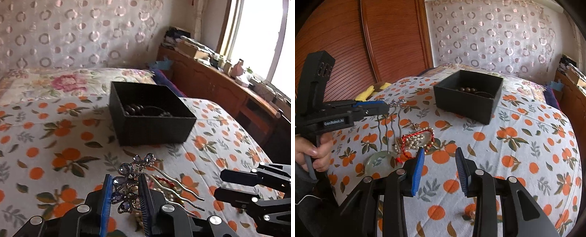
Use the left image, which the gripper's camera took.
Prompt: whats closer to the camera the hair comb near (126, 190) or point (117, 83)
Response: hair comb near (126, 190)

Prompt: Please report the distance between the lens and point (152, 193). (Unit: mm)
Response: 90

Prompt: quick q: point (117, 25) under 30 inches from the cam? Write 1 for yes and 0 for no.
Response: 0

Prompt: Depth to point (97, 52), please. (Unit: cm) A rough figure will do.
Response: 189

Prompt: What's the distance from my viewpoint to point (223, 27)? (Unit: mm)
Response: 1603

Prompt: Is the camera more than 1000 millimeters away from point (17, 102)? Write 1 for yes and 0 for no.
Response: 0

